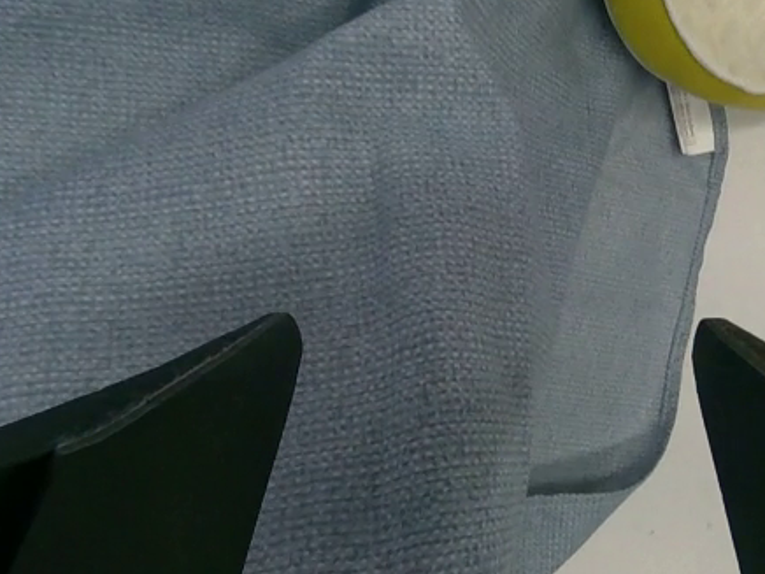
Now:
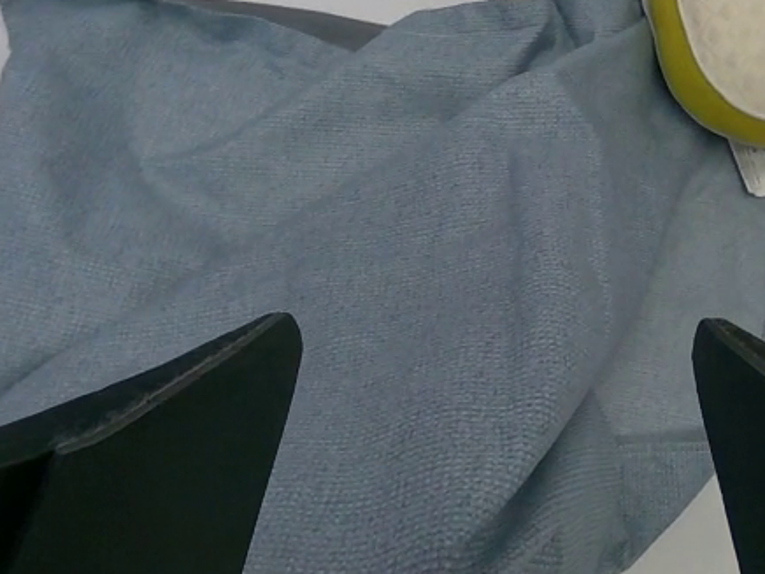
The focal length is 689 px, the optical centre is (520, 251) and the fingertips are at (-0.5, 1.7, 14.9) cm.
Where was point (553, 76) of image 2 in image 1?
[453, 10]
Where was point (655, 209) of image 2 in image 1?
[573, 195]
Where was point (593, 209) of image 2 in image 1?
[503, 232]
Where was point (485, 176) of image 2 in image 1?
[333, 190]
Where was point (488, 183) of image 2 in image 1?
[339, 200]
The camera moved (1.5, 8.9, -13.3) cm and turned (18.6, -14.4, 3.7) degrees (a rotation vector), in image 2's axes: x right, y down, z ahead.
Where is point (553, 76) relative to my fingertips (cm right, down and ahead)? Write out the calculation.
Same point in image 1: (453, 10)
Lens distortion: small
Without the rotation = (453, 10) rotated by (-18.6, 14.4, -3.7) degrees = (620, 242)
Disparity in y = 242 - 76 = 166 px
Pixels from centre = 242 - 251 = -9 px
Depth = (focal length · move down - pixels from centre · move ahead) / disparity = (689 · 8.9 - (-9) · (-13.3)) / 166 = (6132.1 - 119.7) / 166 = 6012.4 / 166 = 36.2 cm
Right of the camera = (x - centre x) · depth / focal length = (553 - 520) · 36.2 / 689 = 1.7 cm
Down from the camera = (y - centre y) · depth / focal length = (76 - 251) · 36.2 / 689 = -9.2 cm
From the fingertips = (right, down, depth) - fingertips = (1.7, -9.2, 36.2) - (-0.5, 1.7, 14.9) = (2.2, -10.9, 21.3) cm
Would the fingertips close on that exact spot? no
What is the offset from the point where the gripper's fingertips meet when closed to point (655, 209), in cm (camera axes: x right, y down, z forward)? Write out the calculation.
Same point in image 1: (573, 195)
Lens distortion: small
Without the rotation = (573, 195) rotated by (-18.6, 14.4, -3.7) degrees = (764, 417)
Disparity in y = 417 - 209 = 208 px
Pixels from centre = 417 - 251 = 166 px
Depth = (focal length · move down - pixels from centre · move ahead) / disparity = (689 · 8.9 - 166 · (-13.3)) / 208 = (6132.1 - (-2207.8)) / 208 = 8339.9 / 208 = 40.1 cm
Right of the camera = (x - centre x) · depth / focal length = (655 - 520) · 40.1 / 689 = 7.9 cm
Down from the camera = (y - centre y) · depth / focal length = (209 - 251) · 40.1 / 689 = -2.4 cm
From the fingertips = (right, down, depth) - fingertips = (7.9, -2.4, 40.1) - (-0.5, 1.7, 14.9) = (8.4, -4.1, 25.2) cm
Would the fingertips close on that exact spot? no
